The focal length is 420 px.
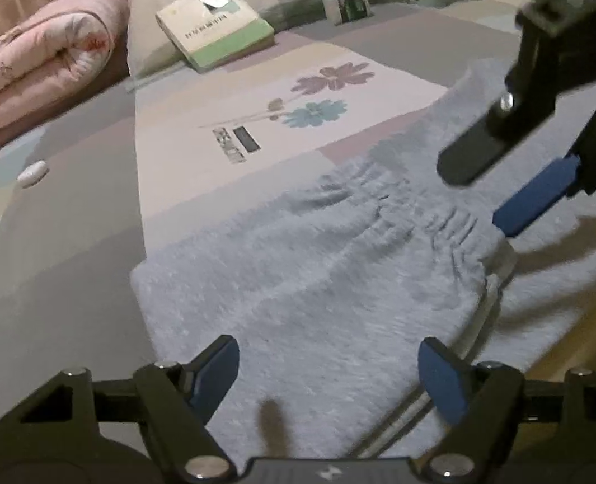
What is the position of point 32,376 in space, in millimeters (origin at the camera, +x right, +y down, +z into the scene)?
(-199, 98, 252)

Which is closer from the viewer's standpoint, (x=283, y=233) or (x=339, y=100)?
(x=283, y=233)

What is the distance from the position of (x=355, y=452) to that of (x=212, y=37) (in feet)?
2.572

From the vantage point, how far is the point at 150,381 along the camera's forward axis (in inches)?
3.58

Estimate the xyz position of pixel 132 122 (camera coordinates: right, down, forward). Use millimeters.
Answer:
(-264, -188, 604)

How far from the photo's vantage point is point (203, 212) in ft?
1.133

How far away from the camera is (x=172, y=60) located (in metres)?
0.798

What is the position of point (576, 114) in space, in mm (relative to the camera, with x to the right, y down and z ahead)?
(257, -121, 312)

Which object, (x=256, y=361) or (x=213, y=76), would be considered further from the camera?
(x=213, y=76)

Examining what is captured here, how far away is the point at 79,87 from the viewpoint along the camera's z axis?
0.851m

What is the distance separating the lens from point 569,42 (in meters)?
0.102

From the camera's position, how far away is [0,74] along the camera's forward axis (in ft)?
2.473

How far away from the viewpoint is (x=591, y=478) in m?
0.046

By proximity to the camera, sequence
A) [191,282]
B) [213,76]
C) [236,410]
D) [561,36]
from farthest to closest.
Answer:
[213,76] > [191,282] > [236,410] > [561,36]

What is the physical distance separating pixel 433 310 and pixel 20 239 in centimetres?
46.0

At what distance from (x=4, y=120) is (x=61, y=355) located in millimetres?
894

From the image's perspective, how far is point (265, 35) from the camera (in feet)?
2.417

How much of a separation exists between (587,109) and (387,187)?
246 millimetres

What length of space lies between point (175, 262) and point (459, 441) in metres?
0.231

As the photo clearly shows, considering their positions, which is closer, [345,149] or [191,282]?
[191,282]

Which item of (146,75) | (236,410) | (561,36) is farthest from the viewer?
(146,75)

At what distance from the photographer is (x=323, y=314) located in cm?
21.1

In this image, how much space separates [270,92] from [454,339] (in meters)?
0.452
